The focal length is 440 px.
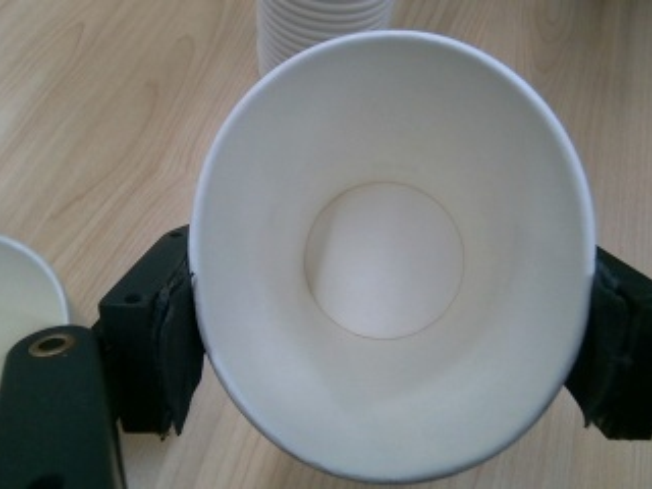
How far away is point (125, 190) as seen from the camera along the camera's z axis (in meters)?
0.229

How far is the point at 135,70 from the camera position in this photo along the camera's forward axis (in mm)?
262

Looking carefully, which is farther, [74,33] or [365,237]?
[74,33]

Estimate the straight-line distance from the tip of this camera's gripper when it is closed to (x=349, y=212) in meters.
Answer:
0.012

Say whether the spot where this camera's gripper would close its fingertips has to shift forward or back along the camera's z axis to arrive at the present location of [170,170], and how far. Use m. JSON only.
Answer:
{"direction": "forward", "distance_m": 0.125}

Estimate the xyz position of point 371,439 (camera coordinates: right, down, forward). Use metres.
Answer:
(0.008, 0.035, 0.080)

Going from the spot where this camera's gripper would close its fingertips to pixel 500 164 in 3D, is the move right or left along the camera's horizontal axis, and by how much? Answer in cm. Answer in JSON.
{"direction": "right", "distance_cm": 2.7}

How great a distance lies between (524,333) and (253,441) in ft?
0.463

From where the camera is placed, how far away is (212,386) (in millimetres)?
196

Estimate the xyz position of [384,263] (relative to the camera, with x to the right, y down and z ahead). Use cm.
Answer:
(1.5, 0.5, 11.7)

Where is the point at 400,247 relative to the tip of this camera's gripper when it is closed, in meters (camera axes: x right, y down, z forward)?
(0.011, -0.001, 0.005)

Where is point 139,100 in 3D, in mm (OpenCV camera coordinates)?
(-108, -83, 253)

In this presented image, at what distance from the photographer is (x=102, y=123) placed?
0.244 meters

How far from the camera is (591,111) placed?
289mm

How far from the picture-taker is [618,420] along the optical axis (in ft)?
0.238

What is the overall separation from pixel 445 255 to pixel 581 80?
0.261 m

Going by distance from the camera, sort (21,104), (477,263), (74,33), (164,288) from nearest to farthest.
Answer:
(164,288) → (477,263) → (21,104) → (74,33)

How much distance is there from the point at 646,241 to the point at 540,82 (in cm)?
12.1

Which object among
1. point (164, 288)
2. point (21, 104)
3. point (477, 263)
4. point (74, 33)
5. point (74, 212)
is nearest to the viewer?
point (164, 288)

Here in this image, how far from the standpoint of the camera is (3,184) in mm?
223

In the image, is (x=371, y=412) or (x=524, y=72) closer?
(x=371, y=412)

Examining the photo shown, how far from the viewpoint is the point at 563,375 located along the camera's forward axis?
0.076 m

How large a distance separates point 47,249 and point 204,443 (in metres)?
0.120

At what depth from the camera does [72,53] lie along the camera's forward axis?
262 mm

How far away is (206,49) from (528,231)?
248 millimetres

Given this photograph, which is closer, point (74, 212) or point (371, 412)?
point (371, 412)

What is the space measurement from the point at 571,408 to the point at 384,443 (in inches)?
6.80
